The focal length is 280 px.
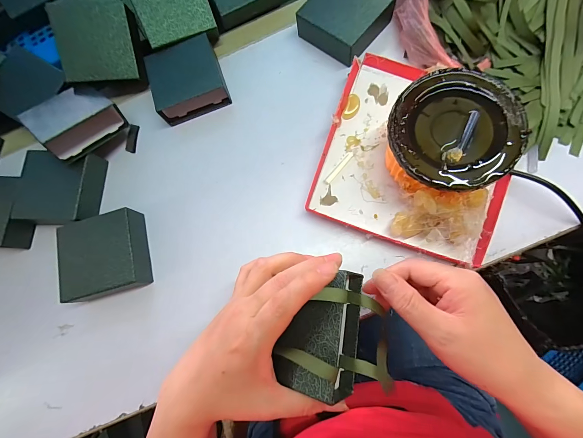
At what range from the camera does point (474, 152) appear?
0.839ft

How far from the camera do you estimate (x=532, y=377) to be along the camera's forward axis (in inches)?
7.30

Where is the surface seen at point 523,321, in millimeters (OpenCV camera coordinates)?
(451, 198, 545)

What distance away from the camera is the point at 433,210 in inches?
10.58

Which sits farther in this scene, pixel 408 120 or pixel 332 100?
pixel 332 100

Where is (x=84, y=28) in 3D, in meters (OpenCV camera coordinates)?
(-0.268, -0.246, 0.363)

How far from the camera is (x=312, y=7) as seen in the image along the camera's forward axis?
0.359m

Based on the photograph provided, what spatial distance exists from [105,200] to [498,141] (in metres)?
0.459

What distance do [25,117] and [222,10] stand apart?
0.286 m

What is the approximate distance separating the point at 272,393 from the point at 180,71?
0.385 metres

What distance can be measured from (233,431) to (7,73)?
0.687 metres

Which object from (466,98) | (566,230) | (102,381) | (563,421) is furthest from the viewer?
(102,381)

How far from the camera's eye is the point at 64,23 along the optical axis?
14.19 inches

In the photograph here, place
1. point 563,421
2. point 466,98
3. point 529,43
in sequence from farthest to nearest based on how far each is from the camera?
point 529,43
point 466,98
point 563,421

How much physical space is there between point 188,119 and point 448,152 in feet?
1.069

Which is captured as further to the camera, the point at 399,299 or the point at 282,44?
the point at 282,44

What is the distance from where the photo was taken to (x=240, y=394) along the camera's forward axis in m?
0.203

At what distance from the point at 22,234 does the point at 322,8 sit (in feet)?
1.586

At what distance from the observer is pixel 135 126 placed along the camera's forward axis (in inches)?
15.63

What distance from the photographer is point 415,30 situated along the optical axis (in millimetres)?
335

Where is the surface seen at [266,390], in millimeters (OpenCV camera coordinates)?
(-18, 125, 203)

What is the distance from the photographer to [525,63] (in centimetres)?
33.5

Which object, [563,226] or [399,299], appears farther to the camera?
[563,226]
